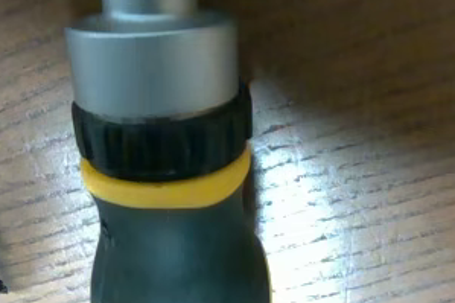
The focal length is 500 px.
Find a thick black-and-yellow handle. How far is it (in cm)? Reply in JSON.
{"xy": [178, 294], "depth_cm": 6.6}
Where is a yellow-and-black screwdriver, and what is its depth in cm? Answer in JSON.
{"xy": [162, 108], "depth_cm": 5.7}
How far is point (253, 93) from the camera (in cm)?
8.1
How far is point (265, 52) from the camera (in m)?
0.077
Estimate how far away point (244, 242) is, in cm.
7.1
